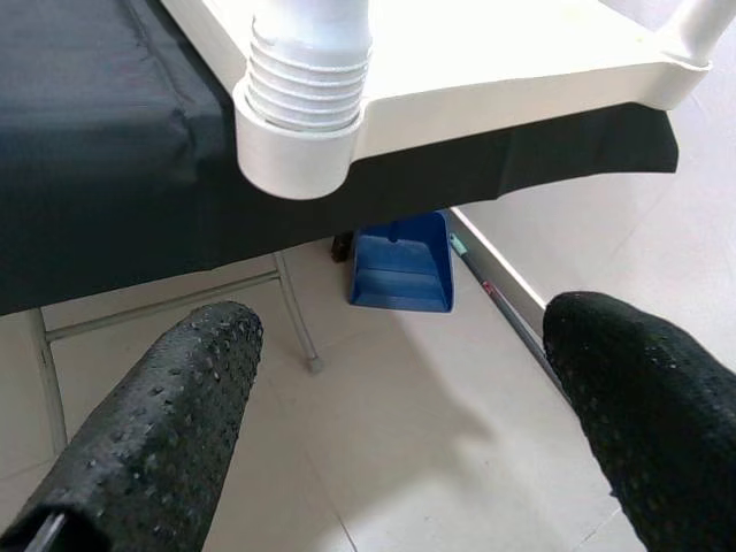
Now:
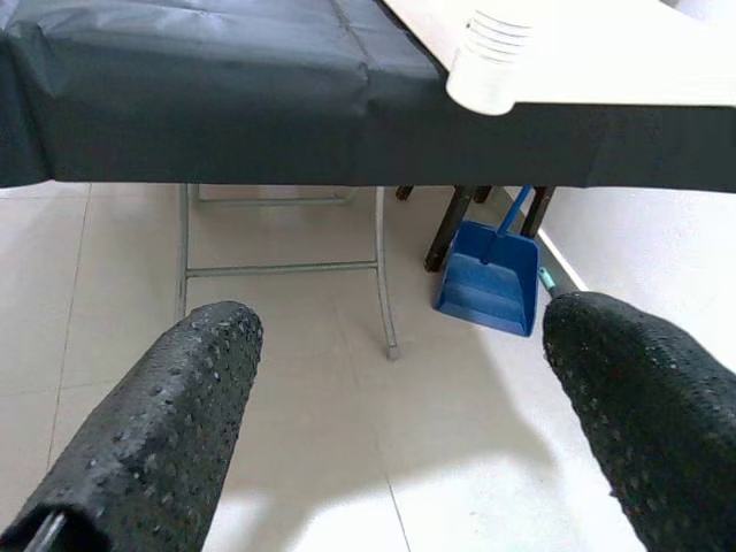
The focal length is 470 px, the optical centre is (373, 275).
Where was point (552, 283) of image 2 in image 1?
[464, 249]
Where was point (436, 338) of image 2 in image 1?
[358, 336]
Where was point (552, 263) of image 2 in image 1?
[460, 228]
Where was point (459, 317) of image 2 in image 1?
[378, 307]
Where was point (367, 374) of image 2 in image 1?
[291, 396]
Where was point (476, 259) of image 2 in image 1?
[385, 238]
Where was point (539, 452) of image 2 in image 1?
[481, 434]
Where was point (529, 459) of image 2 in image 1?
[472, 443]
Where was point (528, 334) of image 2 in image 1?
[449, 308]
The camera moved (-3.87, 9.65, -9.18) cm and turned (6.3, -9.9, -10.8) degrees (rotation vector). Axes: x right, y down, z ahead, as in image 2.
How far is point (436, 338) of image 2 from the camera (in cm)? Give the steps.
Match in image 1: (358, 336)
Lens distortion: small
Without the rotation = (358, 336) rotated by (-6.3, 9.9, 10.8) degrees = (423, 394)
Disparity in y = 394 − 338 = 56 px
Pixels from centre = 394 − 275 = 119 px
Depth = (focal length × move down − pixels from centre × move ahead) ÷ disparity = (470 × 9.65 − 119 × (-9.18)) ÷ 56 = (4535.5 − (-1092.42)) ÷ 56 = 5627.92 ÷ 56 = 100.5 cm
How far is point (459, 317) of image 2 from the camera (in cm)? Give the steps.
Match in image 1: (378, 307)
Lens distortion: small
Without the rotation = (378, 307) rotated by (-6.3, 9.9, 10.8) degrees = (449, 368)
Disparity in y = 368 − 317 = 51 px
Pixels from centre = 368 − 275 = 93 px
Depth = (focal length × move down − pixels from centre × move ahead) ÷ disparity = (470 × 9.65 − 93 × (-9.18)) ÷ 51 = (4535.5 − (-853.74)) ÷ 51 = 5389.24 ÷ 51 = 105.7 cm
